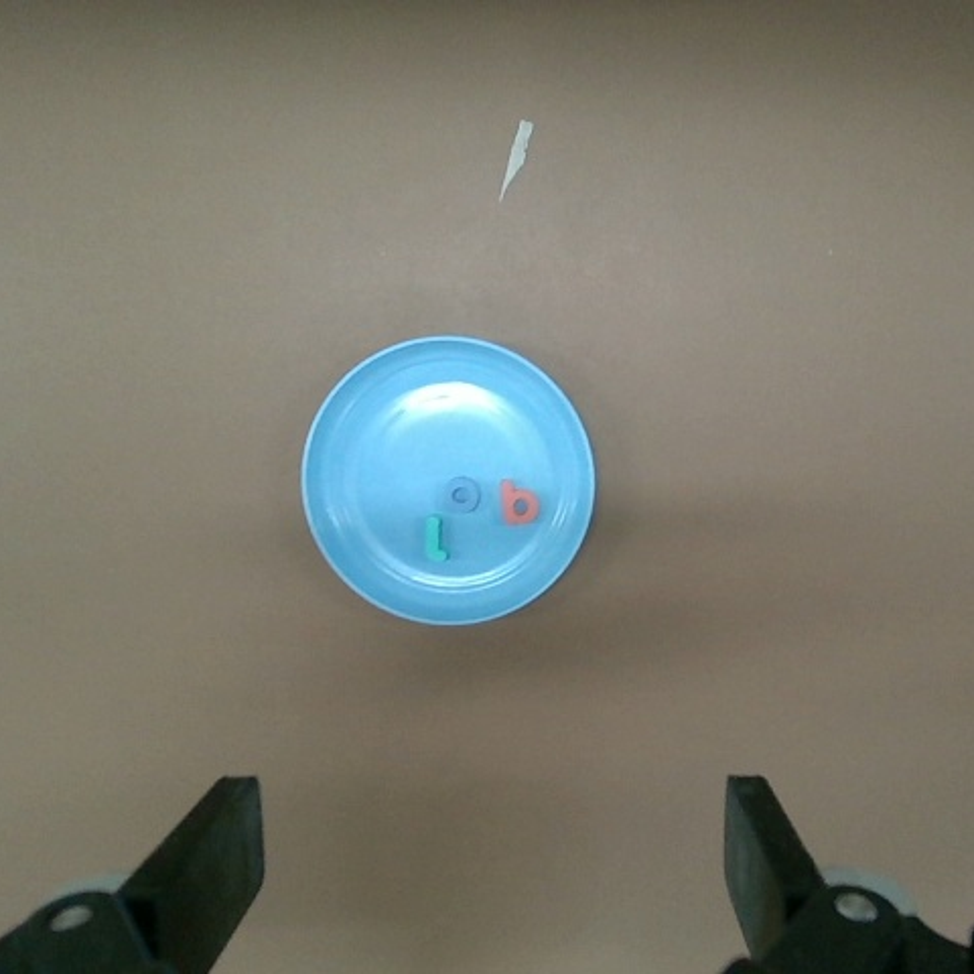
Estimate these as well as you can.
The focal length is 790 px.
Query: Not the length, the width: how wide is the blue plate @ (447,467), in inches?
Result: 7.8 in.
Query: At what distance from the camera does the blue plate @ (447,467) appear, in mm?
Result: 553 mm.
